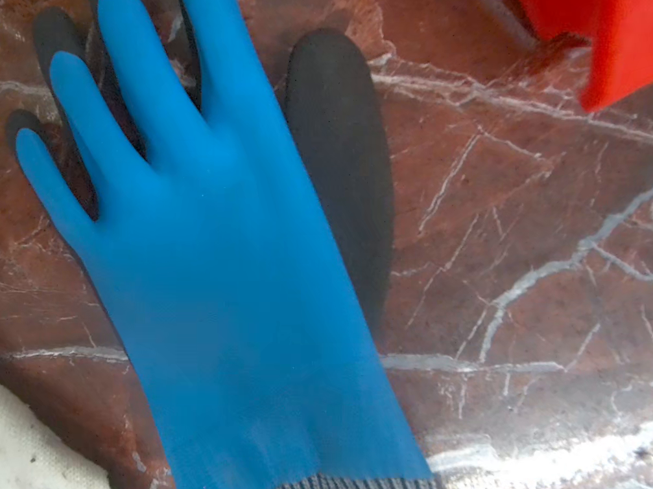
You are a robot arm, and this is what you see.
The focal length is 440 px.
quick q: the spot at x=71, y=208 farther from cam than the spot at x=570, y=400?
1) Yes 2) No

2

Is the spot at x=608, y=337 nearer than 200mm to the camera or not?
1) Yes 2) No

1

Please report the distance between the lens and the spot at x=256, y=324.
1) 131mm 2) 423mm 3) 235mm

1

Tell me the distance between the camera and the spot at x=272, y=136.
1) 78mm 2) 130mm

2

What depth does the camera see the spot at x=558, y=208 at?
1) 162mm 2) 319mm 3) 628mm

1

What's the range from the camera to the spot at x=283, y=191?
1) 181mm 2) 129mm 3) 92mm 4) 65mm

2

